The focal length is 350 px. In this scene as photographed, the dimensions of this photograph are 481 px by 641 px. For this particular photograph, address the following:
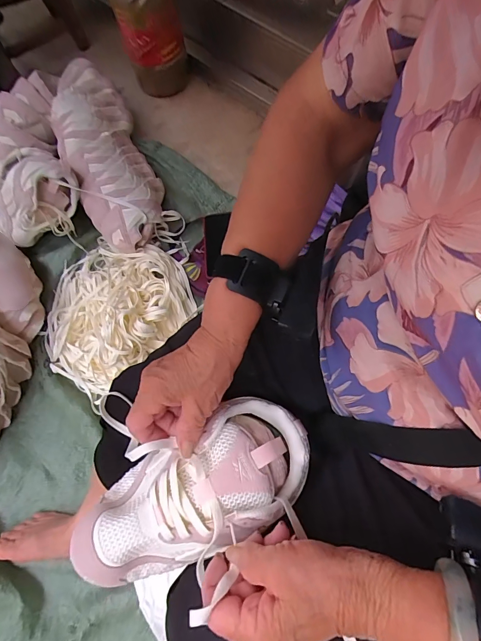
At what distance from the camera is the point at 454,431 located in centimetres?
24.2

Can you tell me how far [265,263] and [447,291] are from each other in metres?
0.135

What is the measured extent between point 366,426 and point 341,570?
0.125m

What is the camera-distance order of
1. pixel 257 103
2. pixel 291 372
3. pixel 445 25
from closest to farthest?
1. pixel 445 25
2. pixel 291 372
3. pixel 257 103

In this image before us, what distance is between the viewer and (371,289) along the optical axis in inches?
11.42

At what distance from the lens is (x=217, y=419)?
12.49 inches

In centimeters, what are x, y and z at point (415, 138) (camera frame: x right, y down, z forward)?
(9.4, -9.8, 19.0)

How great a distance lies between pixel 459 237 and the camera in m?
0.183

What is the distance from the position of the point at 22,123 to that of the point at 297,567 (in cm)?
100.7

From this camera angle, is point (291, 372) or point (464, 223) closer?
point (464, 223)

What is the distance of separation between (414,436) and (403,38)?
0.258 meters

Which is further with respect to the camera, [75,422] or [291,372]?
[75,422]

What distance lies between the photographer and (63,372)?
0.721 meters

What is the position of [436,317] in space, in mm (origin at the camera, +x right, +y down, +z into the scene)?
(115, -2, 207)

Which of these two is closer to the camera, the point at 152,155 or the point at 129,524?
the point at 129,524

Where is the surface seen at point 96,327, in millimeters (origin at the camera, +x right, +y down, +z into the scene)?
(-303, 15, 741)

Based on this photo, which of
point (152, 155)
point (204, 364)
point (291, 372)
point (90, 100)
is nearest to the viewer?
point (204, 364)

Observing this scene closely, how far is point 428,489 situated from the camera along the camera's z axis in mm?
291

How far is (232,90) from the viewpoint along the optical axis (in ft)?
3.473

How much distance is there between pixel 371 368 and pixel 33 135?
3.062 feet

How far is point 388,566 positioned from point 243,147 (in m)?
1.018

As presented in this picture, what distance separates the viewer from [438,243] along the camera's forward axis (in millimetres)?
193

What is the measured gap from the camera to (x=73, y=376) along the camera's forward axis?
2.369 feet
